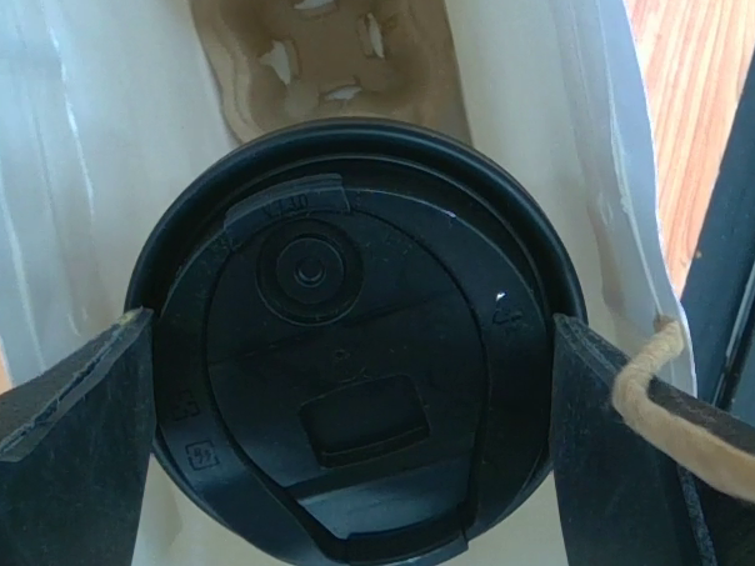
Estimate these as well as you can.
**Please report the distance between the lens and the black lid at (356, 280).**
5.4 inches

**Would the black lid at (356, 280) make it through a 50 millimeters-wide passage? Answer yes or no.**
no

